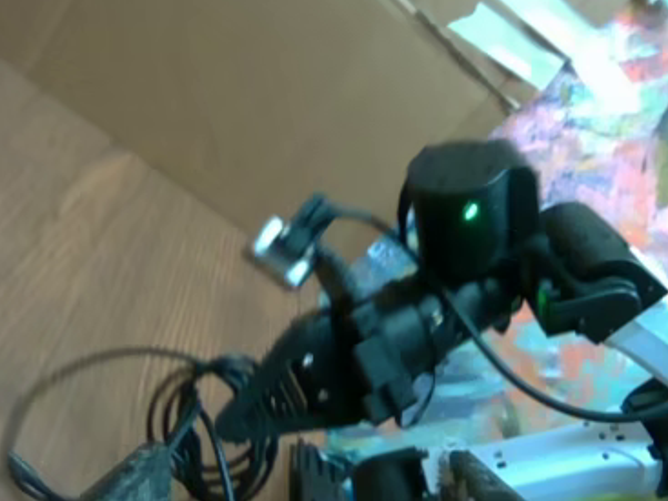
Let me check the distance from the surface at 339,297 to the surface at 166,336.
15.4 inches
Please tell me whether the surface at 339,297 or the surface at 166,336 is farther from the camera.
The surface at 166,336
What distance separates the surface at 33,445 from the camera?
18.7 inches
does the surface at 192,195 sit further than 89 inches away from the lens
No
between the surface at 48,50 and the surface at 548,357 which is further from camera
The surface at 548,357
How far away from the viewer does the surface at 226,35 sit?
33.7 inches
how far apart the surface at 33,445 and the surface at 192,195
21.6 inches
